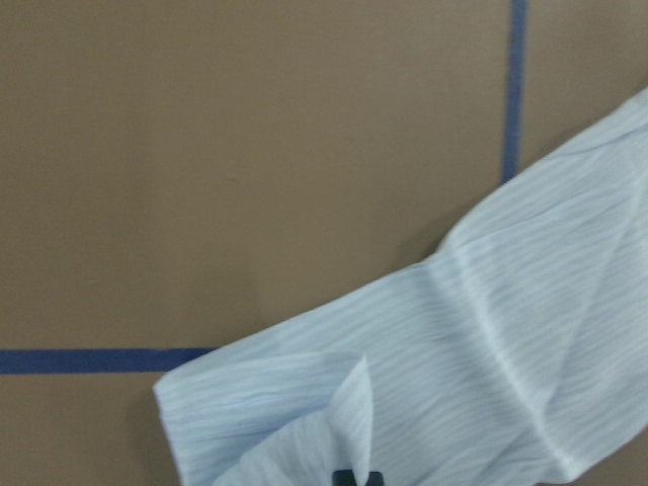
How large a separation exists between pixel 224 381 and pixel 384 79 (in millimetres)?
161

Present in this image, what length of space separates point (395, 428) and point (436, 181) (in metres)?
0.12

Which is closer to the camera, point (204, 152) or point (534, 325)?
point (204, 152)

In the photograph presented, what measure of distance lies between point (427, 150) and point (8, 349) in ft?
0.68

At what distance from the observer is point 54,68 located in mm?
195

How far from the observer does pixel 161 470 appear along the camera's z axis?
20.0 cm

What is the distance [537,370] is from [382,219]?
4.54 inches

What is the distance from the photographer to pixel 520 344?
0.802 ft

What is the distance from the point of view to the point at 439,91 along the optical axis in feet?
0.79

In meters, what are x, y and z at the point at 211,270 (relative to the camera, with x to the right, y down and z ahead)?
(-0.050, 0.011, 0.209)

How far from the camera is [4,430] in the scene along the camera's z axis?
0.19 m

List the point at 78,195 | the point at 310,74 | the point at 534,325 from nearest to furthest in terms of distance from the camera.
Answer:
the point at 78,195 < the point at 310,74 < the point at 534,325

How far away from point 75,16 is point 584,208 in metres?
0.27

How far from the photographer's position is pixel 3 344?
7.36 inches

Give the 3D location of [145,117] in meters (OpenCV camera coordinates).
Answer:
(-0.078, -0.055, 0.204)

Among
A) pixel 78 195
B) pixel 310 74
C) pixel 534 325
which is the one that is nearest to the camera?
pixel 78 195

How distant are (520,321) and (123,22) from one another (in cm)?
23.7

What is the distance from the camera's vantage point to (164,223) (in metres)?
0.20

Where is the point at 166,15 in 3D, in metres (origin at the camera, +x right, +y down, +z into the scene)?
(-0.070, -0.102, 0.207)

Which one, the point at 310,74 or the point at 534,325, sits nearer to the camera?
the point at 310,74

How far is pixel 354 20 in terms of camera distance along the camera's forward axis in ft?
0.75

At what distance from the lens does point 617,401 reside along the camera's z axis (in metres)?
0.26

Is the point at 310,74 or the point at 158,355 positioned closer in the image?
the point at 158,355
